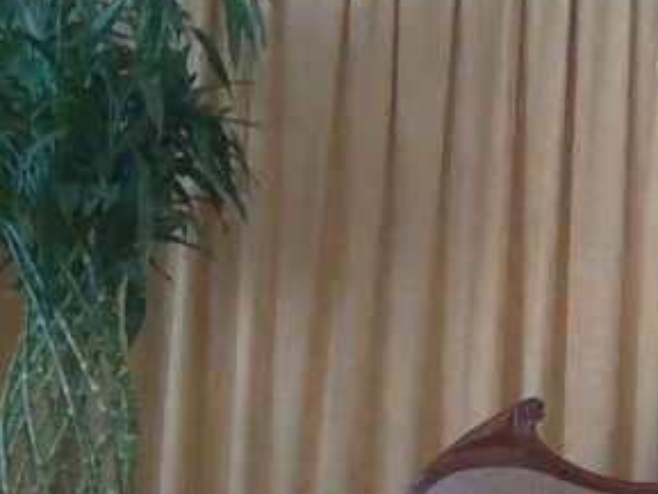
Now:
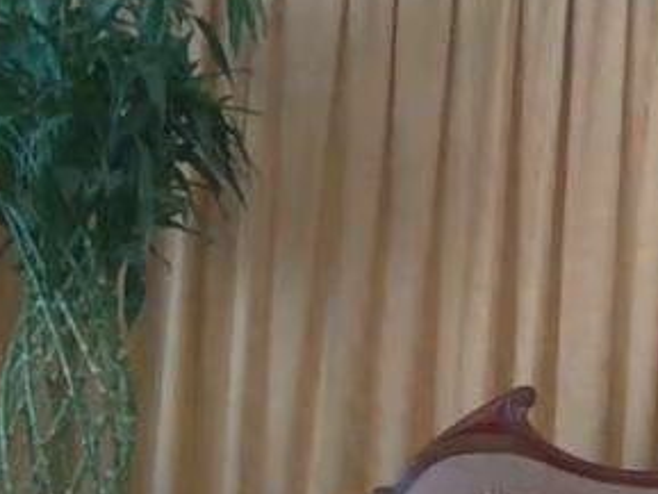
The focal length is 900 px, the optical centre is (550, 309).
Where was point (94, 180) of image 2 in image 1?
[92, 196]
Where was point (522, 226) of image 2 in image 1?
[528, 235]
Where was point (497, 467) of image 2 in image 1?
[505, 482]
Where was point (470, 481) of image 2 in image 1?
out of view
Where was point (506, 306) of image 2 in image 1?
[513, 316]
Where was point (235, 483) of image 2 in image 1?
out of view
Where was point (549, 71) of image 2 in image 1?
[553, 78]
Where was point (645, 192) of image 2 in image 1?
[652, 199]
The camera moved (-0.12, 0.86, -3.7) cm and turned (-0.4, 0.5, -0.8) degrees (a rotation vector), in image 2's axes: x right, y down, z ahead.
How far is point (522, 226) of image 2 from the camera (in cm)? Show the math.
In image 1: (528, 235)
Lens distortion: small
With the camera's turn undone = (528, 235) rotated by (0.4, -0.5, 0.8) degrees = (521, 228)
Parallax in y = 228 - 226 = 2 px, too small to triangulate
Depth ≈ 269.5 cm
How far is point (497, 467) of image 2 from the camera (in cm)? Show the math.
In image 1: (505, 482)
Lens distortion: small
With the camera's turn undone = (505, 482) rotated by (0.4, -0.5, 0.8) degrees = (495, 475)
Parallax in y = 475 - 467 = 8 px, too small to triangulate
Depth ≈ 208.3 cm
